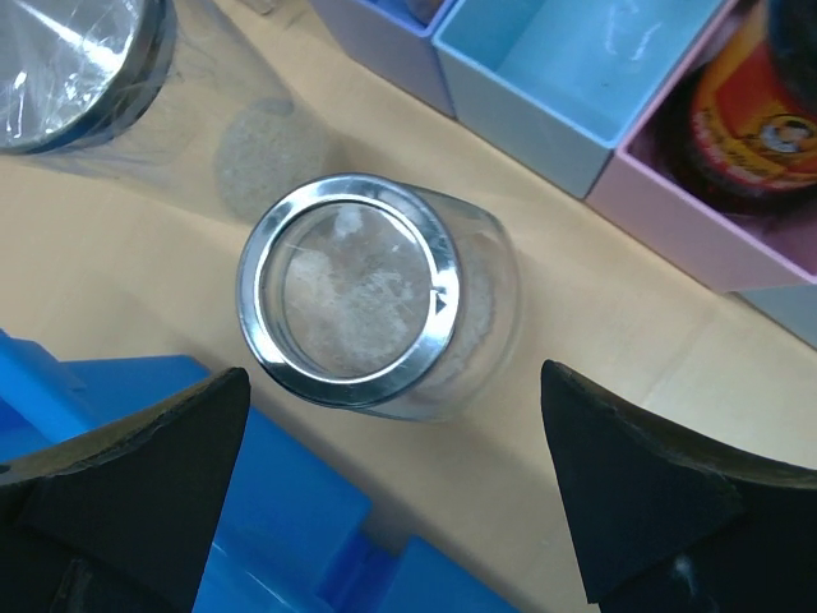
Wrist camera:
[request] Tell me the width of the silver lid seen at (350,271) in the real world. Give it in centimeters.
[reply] 6.6 cm
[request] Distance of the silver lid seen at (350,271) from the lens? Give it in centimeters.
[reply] 14.6 cm
